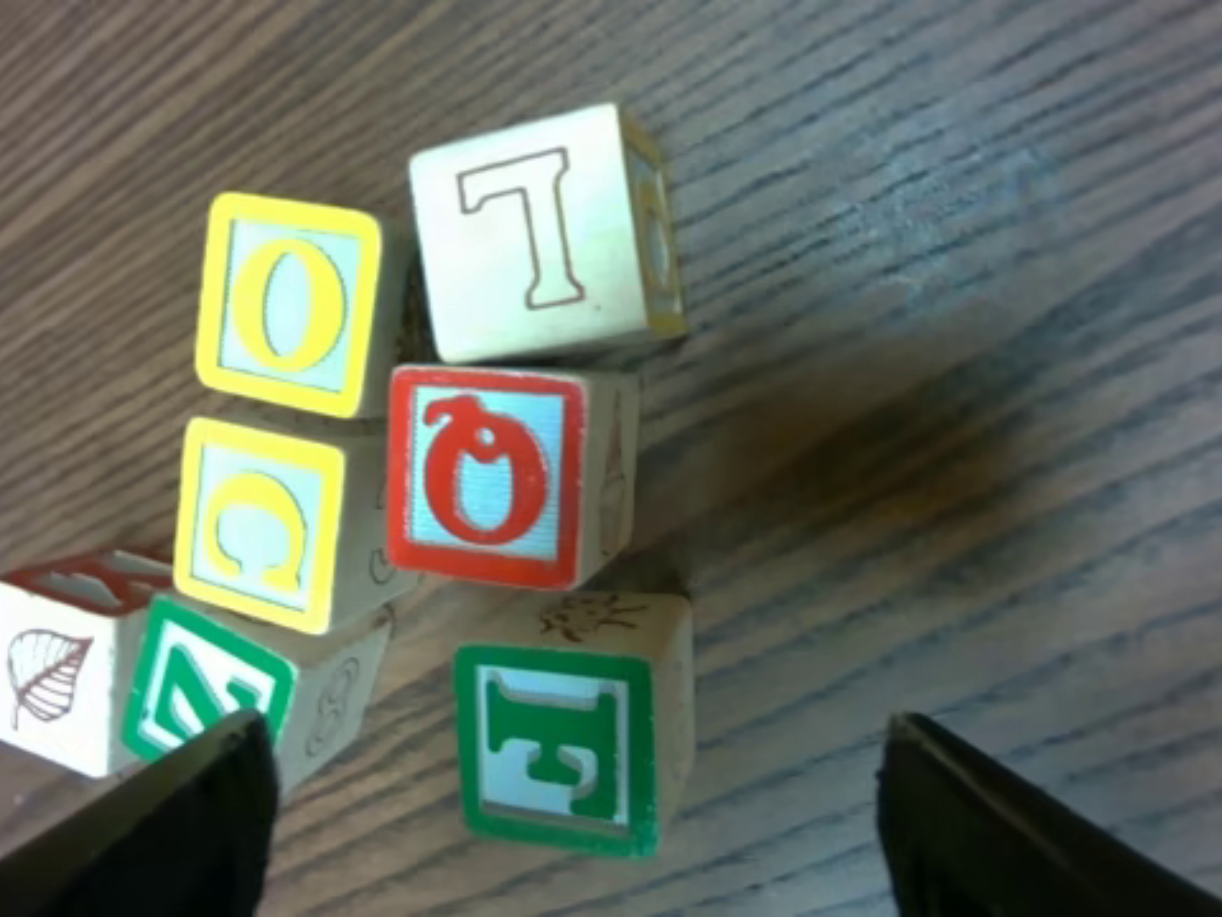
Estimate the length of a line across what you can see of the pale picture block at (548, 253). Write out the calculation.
True size ≈ 3.0 cm
Edges: (530, 123), (563, 350)
Size in pixels = √((563 - 530)² + (350 - 123)²) = 229 px
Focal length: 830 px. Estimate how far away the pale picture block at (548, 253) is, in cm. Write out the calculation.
Depth = focal length × true size / size in pixels = 830 × 3.0 / 229 = 10.9 cm
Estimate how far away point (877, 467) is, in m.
0.13
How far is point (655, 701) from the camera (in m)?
0.11
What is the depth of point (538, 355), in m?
0.12
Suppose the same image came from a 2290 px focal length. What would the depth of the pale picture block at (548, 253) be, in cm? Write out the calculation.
Depth = focal length × true size / size in pixels = 2290 × 3.0 / 229 = 30.0 cm
